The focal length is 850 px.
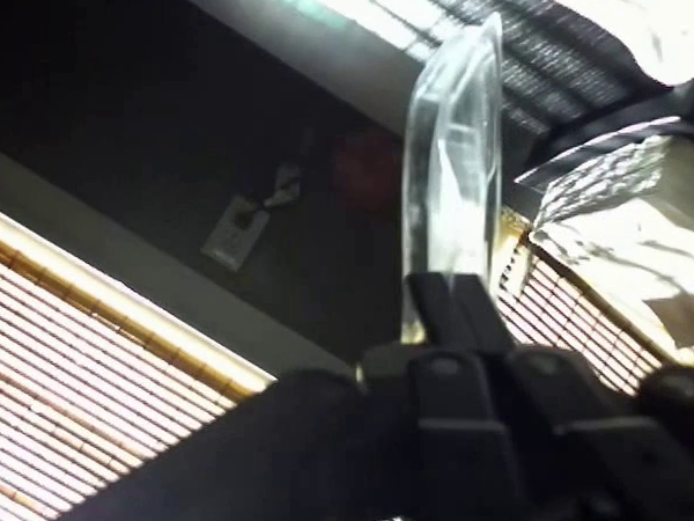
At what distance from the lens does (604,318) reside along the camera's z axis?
163.3 cm

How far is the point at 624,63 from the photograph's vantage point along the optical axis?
2.030ft

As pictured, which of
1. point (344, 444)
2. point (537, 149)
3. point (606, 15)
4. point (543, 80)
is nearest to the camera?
point (344, 444)

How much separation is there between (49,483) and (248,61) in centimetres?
82.6

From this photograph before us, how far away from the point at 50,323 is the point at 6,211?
0.693 feet

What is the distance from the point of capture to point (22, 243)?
1.450 metres

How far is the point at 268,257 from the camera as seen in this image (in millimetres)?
1527

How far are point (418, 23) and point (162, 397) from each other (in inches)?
39.80

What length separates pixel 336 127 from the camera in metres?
1.510

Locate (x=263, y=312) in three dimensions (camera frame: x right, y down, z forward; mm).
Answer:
(-151, 91, 1514)

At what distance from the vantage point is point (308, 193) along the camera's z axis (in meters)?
1.518

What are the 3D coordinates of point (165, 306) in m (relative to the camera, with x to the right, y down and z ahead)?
(-0.321, 0.080, 1.487)

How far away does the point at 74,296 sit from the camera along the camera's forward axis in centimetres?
148.4

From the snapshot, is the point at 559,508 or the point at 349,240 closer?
the point at 559,508

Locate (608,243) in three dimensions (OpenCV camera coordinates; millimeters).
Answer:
(211, -14, 702)

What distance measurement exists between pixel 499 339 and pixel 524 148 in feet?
2.283

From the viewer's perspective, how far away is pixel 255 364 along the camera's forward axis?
4.961 feet

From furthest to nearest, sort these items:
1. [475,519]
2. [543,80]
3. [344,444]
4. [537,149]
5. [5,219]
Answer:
[5,219]
[537,149]
[543,80]
[344,444]
[475,519]

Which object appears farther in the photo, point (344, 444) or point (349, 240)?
point (349, 240)

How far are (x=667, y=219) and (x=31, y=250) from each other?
1142 mm

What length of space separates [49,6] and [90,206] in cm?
35.8

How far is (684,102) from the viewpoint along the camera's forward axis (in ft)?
1.906

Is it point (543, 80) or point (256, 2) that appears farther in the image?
point (256, 2)
